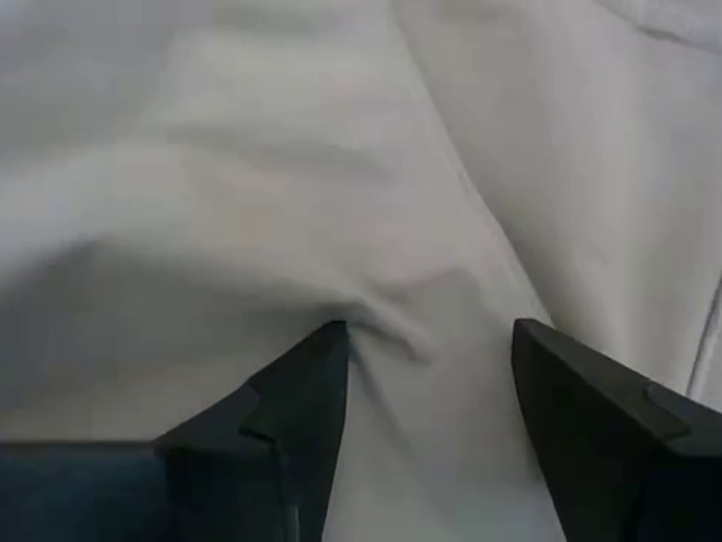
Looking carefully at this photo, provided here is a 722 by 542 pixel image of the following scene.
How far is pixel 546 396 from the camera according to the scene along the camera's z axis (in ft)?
0.288

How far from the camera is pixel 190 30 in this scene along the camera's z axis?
109 mm

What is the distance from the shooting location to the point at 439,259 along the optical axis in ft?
0.373

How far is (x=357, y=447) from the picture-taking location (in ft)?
0.363

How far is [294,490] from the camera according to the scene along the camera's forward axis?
0.221ft

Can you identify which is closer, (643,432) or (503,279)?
(643,432)

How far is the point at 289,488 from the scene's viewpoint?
6.5cm

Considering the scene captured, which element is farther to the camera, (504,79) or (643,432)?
(504,79)

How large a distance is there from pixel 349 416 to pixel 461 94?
85 mm

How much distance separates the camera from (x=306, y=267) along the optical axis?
0.108m

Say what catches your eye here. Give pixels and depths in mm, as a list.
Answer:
- beige garment [390,325]: 111 mm

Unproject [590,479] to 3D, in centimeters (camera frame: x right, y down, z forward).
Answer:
(3.6, 3.3, 7.4)

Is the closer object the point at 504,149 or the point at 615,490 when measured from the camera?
the point at 615,490

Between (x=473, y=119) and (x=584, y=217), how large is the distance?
38 millimetres

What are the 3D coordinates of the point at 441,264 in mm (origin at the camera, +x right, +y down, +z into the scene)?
(19, -2, 114)

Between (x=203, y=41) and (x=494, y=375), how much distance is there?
10.1 cm

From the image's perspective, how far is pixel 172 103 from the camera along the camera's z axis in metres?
0.106
